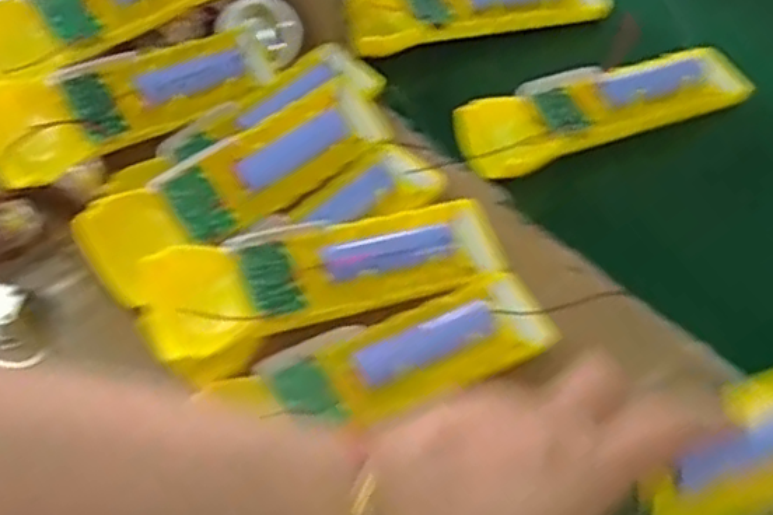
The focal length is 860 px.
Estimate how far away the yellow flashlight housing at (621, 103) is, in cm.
48.2
